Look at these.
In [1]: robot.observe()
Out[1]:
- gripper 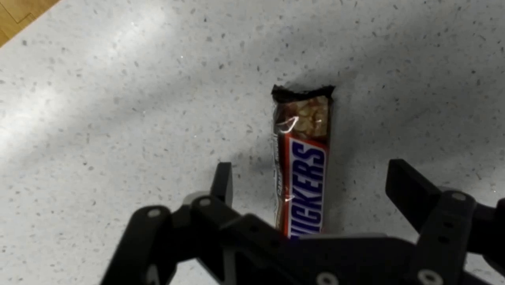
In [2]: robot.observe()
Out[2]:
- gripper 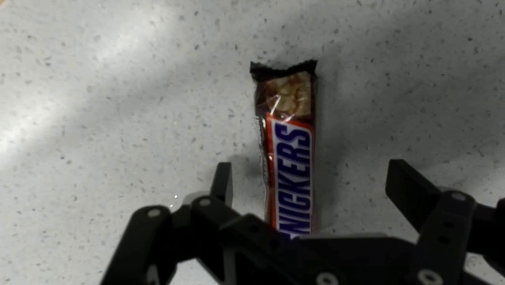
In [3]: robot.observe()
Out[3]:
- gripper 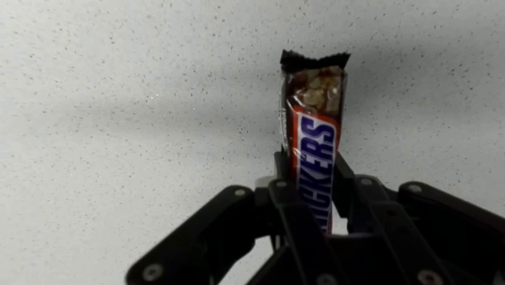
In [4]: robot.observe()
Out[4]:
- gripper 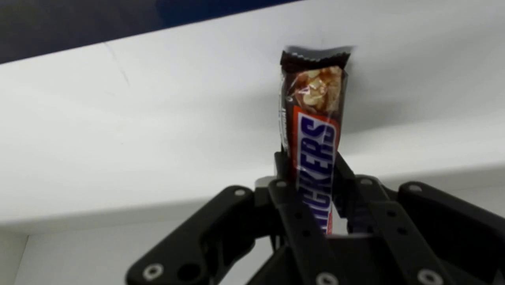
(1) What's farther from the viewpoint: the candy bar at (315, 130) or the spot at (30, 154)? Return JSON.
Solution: {"answer": "spot at (30, 154)"}
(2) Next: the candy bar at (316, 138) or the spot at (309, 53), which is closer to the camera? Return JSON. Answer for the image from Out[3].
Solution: {"answer": "candy bar at (316, 138)"}
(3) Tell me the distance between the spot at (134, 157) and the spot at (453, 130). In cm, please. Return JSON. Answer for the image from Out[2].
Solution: {"answer_cm": 18.7}
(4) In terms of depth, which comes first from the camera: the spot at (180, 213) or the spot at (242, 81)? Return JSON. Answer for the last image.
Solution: {"answer": "spot at (242, 81)"}
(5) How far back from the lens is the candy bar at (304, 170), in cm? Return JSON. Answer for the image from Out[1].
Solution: {"answer_cm": 15.8}
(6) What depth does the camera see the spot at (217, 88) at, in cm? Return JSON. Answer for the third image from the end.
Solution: {"answer_cm": 15.8}
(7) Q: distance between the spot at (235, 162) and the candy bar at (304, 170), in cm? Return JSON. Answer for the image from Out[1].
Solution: {"answer_cm": 4.4}
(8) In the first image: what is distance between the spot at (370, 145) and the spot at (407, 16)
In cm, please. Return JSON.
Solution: {"answer_cm": 7.5}
